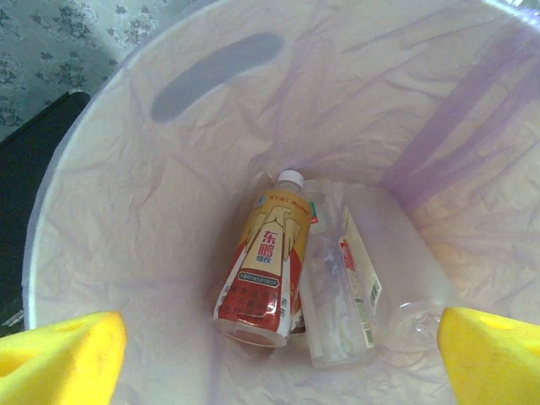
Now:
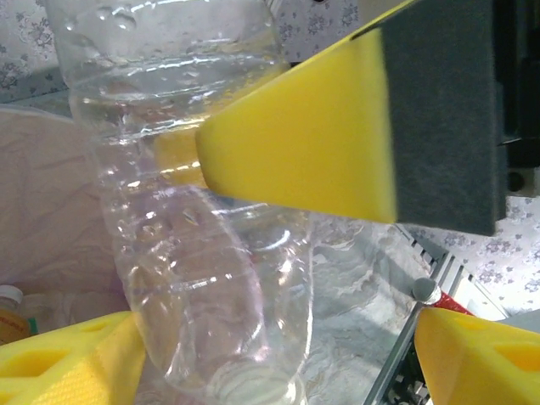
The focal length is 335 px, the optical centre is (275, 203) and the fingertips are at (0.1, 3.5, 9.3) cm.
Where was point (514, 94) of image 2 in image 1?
out of view
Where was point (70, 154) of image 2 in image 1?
[383, 29]
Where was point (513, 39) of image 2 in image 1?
out of view
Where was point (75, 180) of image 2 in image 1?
[379, 64]
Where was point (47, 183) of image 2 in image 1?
[349, 70]
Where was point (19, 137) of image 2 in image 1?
[329, 12]
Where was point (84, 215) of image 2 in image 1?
[374, 107]
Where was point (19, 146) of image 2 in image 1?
[326, 26]
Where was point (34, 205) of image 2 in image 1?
[328, 96]
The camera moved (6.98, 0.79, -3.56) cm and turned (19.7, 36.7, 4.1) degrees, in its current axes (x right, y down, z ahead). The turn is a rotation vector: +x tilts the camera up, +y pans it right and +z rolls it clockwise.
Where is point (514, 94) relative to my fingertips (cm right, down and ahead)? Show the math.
Same point in image 1: out of view, so can't triangulate
Depth ≈ 8.6 cm
Right of the camera ≈ 6.3 cm
Down from the camera ≈ -2.8 cm
Offset = (right, down, depth) − fingertips = (6.3, -2.8, 8.6) − (0.1, 3.5, 9.3) = (6.2, -6.3, -0.7) cm
Between the fingers? no
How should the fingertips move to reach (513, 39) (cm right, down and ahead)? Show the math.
Same point in image 1: out of view, so can't triangulate
Depth ≈ 8.2 cm
Right of the camera = (x − centre x) × depth / focal length = (513 − 275) × 8.2 / 335 = 5.8 cm
Down from the camera = (y − centre y) × depth / focal length = (39 − 203) × 8.2 / 335 = -4.0 cm
Offset = (right, down, depth) − fingertips = (5.8, -4.0, 8.2) − (0.1, 3.5, 9.3) = (5.7, -7.5, -1.1) cm
Between the fingers? no
